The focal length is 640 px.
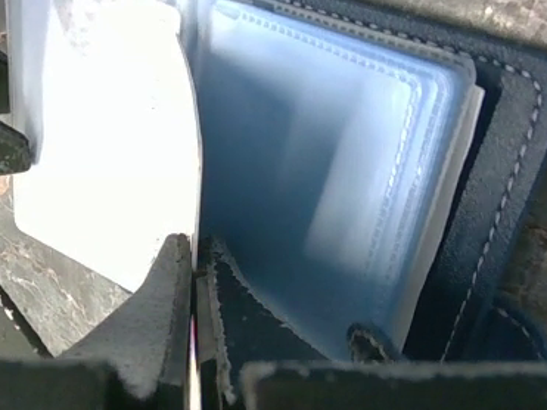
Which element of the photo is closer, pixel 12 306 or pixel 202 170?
pixel 202 170

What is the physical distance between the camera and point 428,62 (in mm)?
111

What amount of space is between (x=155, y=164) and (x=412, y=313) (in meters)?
0.071

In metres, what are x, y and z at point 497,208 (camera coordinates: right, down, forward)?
(0.038, 0.000, 0.115)

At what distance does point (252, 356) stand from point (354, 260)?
52 millimetres

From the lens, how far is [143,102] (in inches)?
6.14

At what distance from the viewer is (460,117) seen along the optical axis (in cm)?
11.1

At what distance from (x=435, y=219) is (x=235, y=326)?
0.156 feet

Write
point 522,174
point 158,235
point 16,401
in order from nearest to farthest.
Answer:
point 16,401 → point 522,174 → point 158,235

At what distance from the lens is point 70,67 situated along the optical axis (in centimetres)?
17.2

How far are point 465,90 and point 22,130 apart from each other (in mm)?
141

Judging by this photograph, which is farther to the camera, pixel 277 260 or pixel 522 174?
pixel 277 260

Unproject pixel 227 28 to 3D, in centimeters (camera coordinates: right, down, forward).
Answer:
(-1.0, -3.8, 13.5)

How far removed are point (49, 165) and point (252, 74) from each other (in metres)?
0.089

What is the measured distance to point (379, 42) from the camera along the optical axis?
11.8cm

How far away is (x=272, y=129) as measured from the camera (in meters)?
0.134

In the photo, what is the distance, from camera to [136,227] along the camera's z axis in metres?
0.173

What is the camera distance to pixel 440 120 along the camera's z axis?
0.111 meters

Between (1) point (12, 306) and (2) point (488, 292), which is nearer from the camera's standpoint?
(2) point (488, 292)

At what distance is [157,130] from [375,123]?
2.36 inches

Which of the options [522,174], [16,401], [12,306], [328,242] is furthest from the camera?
[12,306]

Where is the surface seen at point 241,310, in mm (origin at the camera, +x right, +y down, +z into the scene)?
(-5, 16, 97)

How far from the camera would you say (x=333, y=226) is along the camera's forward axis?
0.426 ft
